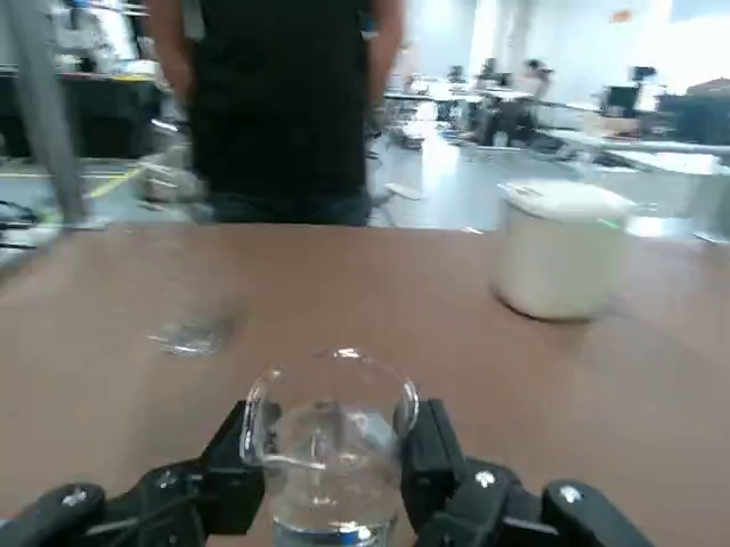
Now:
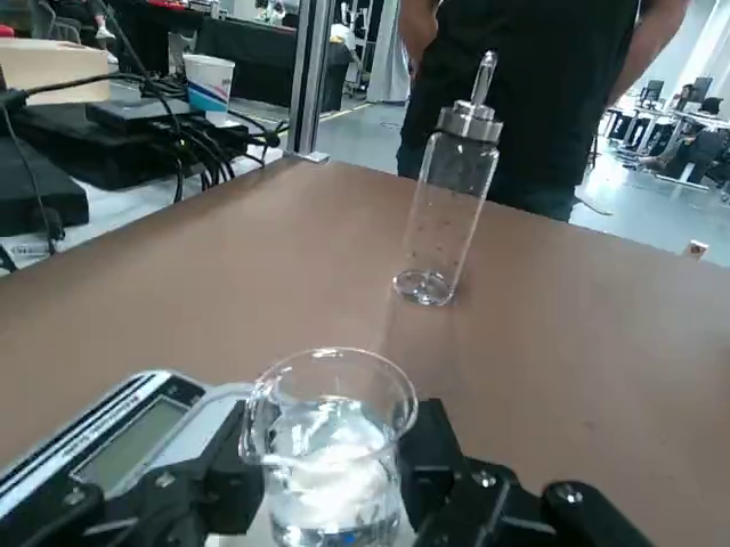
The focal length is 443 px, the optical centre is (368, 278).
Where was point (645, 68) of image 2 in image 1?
[388, 74]
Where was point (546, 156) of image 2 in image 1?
[326, 169]
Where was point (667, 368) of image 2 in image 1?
[411, 339]
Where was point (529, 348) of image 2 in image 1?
[287, 361]
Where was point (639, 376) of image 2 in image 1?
[383, 355]
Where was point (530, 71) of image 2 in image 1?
[285, 98]
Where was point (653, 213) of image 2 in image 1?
[481, 181]
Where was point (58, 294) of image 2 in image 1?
out of view
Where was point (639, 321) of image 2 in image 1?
[396, 303]
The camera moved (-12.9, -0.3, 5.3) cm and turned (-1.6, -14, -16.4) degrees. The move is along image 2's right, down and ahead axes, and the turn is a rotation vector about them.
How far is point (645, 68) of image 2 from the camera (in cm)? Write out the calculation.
Same point in image 1: (388, 74)
Lens distortion: small
Corrected for the turn = (388, 74) rotated by (1.6, 14, 16.4) degrees = (564, 77)
Shift in x = 564 − 645 = -81 px
Pixels from centre = 564 − 368 = 196 px
Depth = (focal length × move right − pixels from centre × move ahead) ÷ shift = (443 × (-12.9) − 196 × 5.3) ÷ (-81) = (-5714.7 − 1038.8) ÷ (-81) = -6753.5 ÷ (-81) = 83.4 cm
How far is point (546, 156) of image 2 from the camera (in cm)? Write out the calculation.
Same point in image 1: (326, 169)
Lens distortion: small
Corrected for the turn = (326, 169) rotated by (1.6, 14, 16.4) degrees = (469, 162)
Shift in x = 469 − 546 = -77 px
Pixels from centre = 469 − 368 = 101 px
Depth = (focal length × move right − pixels from centre × move ahead) ÷ shift = (443 × (-12.9) − 101 × 5.3) ÷ (-77) = (-5714.7 − 535.3) ÷ (-77) = -6250 ÷ (-77) = 81.2 cm
